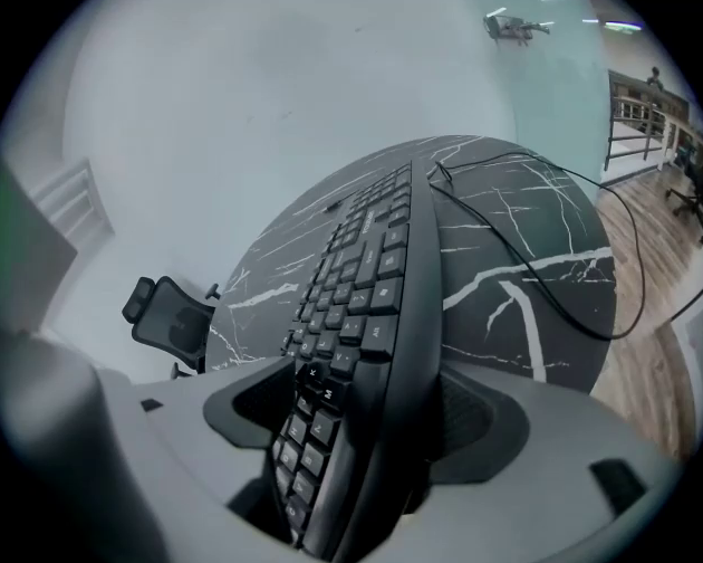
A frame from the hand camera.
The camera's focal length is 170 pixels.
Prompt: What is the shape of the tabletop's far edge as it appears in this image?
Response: Curved

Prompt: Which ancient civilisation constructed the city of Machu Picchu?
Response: Machu Picchu was constructed by the Inca civilisation.

Prompt: Find the depth of the surface at (340, 378). Give it in cm. Use a full sentence.
Response: The range from the camera to the surface at (340, 378) is 9.8 cm.

Prompt: which one is more distant the keyboard at (368, 295) or the surface at (198, 235)
Use a full sentence.
Response: Out of the keyboard at (368, 295) and the surface at (198, 235), the one further from the camera is the surface at (198, 235).

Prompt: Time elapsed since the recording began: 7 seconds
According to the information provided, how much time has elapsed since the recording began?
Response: 7 seconds

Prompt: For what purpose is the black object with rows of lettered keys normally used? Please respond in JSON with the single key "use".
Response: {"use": "typing text and commands into a computer"}

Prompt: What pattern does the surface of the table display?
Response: Black marble with white veins

